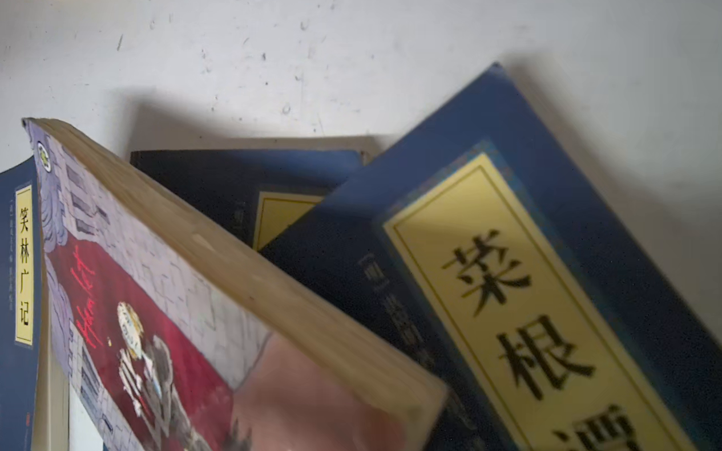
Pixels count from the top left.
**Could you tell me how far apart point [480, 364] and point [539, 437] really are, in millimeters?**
roughly 18 mm

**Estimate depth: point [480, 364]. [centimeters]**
roughly 9.3 cm

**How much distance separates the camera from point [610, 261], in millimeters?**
roughly 87 mm

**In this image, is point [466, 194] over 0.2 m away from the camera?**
no

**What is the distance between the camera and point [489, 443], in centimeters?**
roughly 9.1 cm

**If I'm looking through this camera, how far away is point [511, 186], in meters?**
roughly 0.094 m

